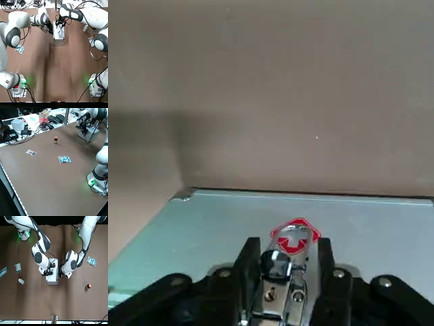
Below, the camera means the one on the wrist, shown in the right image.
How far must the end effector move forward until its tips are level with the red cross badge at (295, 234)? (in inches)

0.5in

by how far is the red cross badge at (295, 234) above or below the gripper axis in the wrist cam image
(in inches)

up: 0.2in

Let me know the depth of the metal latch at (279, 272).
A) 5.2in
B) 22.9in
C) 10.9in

A

